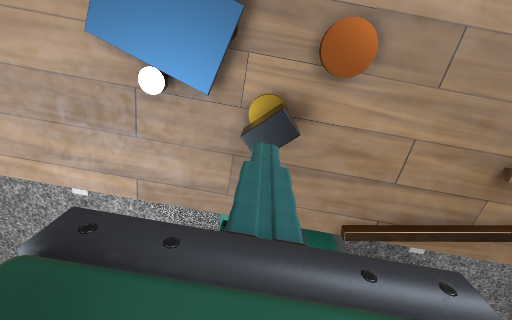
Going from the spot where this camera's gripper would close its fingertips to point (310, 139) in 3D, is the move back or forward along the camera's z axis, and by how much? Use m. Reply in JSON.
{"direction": "forward", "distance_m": 0.231}

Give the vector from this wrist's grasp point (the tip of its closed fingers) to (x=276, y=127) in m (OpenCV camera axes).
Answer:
(0.024, -0.046, 0.158)

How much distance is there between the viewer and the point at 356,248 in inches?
59.02

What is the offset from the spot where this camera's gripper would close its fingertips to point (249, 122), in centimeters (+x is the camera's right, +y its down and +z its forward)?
(-1.8, -6.4, 22.4)

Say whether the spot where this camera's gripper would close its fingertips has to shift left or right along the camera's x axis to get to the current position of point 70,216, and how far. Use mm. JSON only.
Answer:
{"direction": "left", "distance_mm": 62}

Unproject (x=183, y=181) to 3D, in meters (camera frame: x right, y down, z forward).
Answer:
(-0.145, 0.043, 0.485)

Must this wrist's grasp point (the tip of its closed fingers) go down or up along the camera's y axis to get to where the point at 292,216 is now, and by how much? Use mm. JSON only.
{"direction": "down", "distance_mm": 29}

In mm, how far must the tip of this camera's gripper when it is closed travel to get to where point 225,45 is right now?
234

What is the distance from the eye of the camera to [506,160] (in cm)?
43.6

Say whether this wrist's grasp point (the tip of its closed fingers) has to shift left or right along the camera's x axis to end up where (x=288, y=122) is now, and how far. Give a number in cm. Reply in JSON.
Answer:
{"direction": "right", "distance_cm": 4.2}

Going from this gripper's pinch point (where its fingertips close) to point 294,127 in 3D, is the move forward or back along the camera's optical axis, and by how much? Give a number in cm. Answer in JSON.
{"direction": "forward", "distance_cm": 15.7}

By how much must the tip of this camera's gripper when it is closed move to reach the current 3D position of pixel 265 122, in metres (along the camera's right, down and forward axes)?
(0.008, -0.053, 0.156)

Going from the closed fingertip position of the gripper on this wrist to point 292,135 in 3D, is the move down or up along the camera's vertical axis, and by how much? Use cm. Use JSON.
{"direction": "up", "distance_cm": 3.4}

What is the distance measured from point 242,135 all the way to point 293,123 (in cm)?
8.0

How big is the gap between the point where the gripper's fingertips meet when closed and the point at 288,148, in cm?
24.6

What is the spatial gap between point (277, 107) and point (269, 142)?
60mm

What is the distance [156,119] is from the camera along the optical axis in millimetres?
439

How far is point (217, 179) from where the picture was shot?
48.0cm

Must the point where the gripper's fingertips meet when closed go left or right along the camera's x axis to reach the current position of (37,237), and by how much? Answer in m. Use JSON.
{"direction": "left", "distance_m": 0.064}

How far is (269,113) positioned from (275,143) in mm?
51
